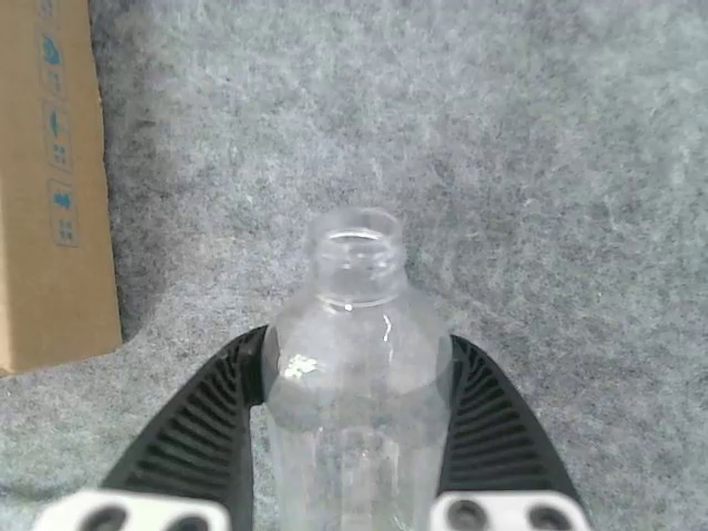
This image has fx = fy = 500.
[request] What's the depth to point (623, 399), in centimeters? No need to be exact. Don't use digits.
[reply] eighteen centimetres
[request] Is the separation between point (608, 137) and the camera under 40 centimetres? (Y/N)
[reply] Y
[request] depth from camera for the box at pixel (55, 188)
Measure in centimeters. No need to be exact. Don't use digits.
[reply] fifteen centimetres
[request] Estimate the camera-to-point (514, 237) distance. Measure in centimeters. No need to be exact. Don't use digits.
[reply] eighteen centimetres
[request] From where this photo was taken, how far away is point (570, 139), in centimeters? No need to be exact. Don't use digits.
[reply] eighteen centimetres
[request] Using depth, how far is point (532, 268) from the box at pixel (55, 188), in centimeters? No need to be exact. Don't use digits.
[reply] sixteen centimetres
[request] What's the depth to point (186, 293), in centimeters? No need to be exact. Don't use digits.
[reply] eighteen centimetres
